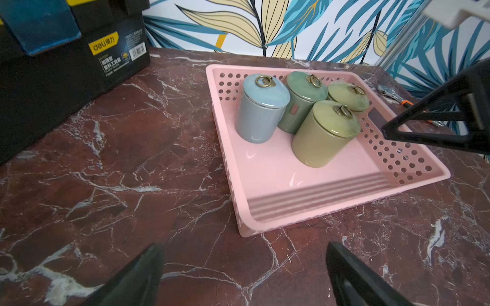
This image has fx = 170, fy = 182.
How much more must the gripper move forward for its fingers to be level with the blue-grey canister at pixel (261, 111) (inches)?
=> 7.8 inches forward.
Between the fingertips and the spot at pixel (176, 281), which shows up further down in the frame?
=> The spot at pixel (176, 281) is further down in the frame.
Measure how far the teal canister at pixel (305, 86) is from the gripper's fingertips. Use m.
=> The gap is 0.278 meters.
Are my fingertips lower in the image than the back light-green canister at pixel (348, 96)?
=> Yep.
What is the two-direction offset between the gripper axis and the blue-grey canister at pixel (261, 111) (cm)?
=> Go 2.5 centimeters right and 2.2 centimeters up.
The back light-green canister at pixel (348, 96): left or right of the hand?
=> Right, no doubt.
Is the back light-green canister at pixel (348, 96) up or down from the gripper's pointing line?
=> It's up in the gripper's frame.
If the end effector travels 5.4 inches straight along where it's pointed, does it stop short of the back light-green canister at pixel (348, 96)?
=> Yep
